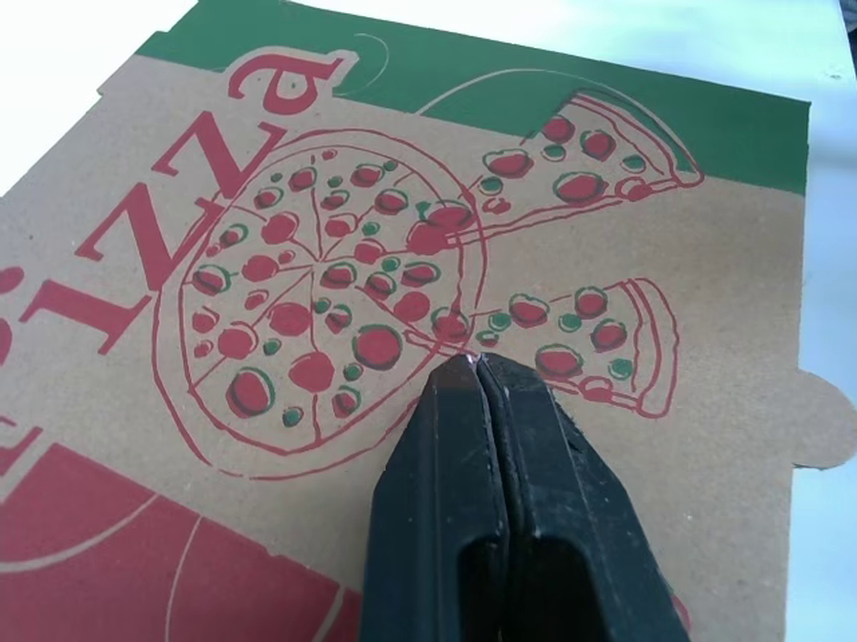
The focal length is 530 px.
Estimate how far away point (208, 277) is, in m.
0.127
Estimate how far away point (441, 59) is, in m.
0.167
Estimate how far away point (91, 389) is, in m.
0.112
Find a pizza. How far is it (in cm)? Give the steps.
Location: (603, 344)
Edge pixels: (504, 306), (676, 357)
Span in pixels = sqrt((676 - 504)^2 + (357 - 306)^2) = 179 px
True span: about 3.6 cm
Depth = focal length * true span / span in pixels = 530 * 3.6 / 179 = 10.7 cm
